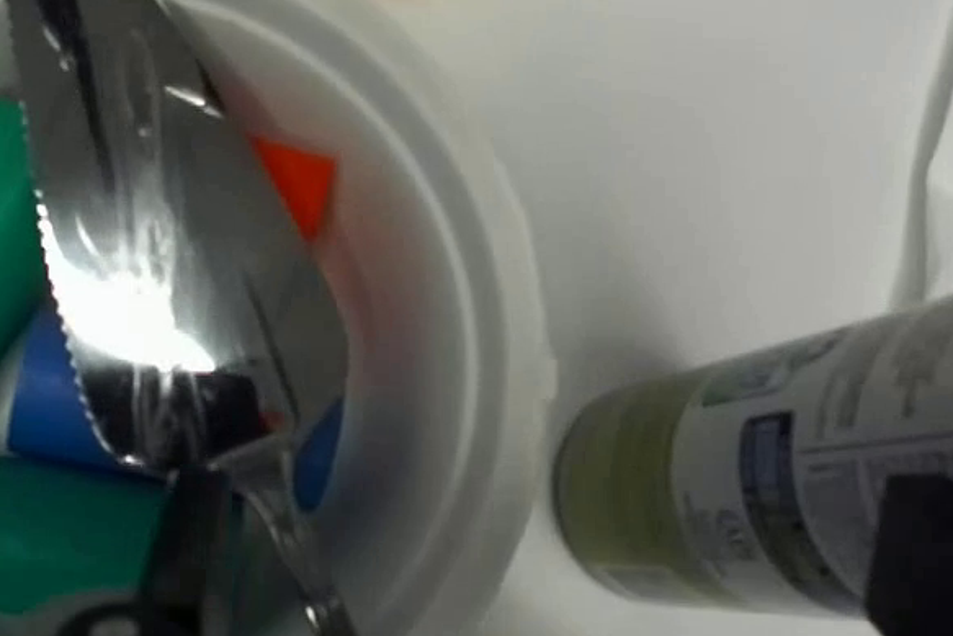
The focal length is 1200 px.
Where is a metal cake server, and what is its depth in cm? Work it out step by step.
Location: (198, 309)
Endpoints: (67, 334), (315, 266)
Size in the image = √((315 − 67)² + (334 − 266)²) = 257 px
True size ≈ 4.4 cm
Depth = focal length × true size / size in the image = 1200 × 4.4 / 257 = 20.5 cm
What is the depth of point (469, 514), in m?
0.211
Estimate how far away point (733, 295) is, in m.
0.295
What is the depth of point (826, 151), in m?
0.306
